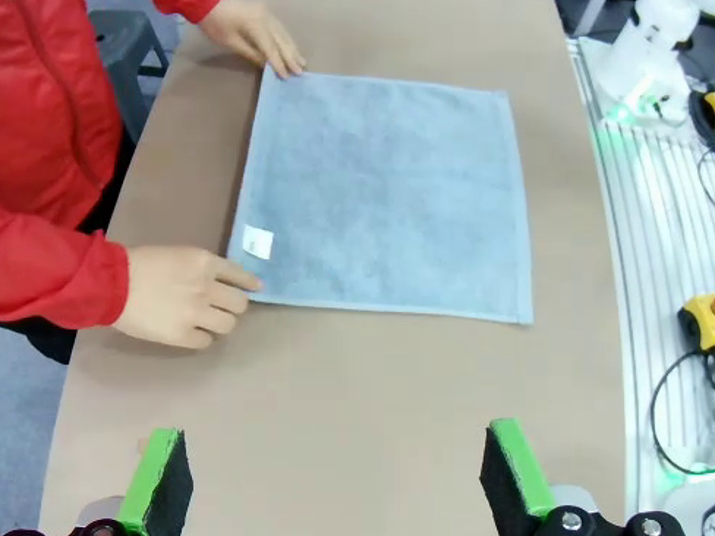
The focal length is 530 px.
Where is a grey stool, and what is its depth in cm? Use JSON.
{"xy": [126, 40], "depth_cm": 133.8}
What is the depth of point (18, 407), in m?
1.337
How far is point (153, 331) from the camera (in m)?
0.440
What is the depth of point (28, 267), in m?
0.376
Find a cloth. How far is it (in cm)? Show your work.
Pixel: (384, 194)
Opposite edges: (242, 183), (525, 208)
Span in the image = √((525 − 242)² + (208 − 183)²) = 284 px
Actual span ≈ 33.8 cm
Distance from the camera = focal length × actual span / span in the image = 530 × 33.8 / 284 = 63.1 cm
